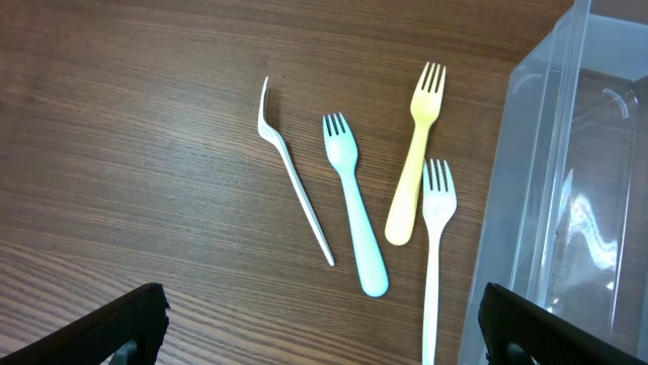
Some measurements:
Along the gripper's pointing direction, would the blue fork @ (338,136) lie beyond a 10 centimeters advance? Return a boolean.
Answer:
true
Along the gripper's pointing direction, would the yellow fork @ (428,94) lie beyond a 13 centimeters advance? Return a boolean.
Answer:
true
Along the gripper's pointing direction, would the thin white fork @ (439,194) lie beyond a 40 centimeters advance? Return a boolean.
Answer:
false
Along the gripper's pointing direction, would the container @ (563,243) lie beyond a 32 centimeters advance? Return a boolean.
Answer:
false
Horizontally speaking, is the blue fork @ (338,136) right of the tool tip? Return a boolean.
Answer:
true
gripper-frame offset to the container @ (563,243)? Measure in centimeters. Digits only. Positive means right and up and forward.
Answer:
19.8, -9.1, 15.0
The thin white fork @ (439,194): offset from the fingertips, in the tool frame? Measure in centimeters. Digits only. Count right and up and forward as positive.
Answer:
9.4, -5.3, 16.5
